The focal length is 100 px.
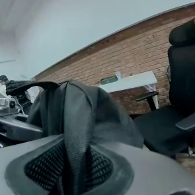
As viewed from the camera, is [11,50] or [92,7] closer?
[92,7]

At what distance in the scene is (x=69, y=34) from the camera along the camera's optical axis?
1432mm

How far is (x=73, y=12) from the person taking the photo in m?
1.23

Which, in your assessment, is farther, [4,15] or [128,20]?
[4,15]

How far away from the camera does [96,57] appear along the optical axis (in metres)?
1.55

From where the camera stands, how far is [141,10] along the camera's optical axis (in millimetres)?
944

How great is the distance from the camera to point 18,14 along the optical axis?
4.692ft

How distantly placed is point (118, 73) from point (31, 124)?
135.5 centimetres

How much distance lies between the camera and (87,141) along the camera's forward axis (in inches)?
3.81

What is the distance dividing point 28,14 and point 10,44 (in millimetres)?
1079

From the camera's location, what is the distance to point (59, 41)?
156.3 centimetres

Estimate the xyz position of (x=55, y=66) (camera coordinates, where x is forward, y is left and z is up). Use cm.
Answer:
(198.6, 92.1, 68.0)

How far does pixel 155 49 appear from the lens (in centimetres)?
119.0

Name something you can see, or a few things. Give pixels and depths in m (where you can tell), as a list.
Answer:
- chair [185, 104]
- bag [83, 104]: 0.103 m

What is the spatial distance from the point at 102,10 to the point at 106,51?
1.948 feet

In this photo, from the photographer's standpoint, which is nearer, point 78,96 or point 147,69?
point 78,96

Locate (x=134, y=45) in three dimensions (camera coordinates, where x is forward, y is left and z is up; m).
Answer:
(1.267, -0.538, 0.694)

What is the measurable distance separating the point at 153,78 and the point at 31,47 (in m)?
2.59
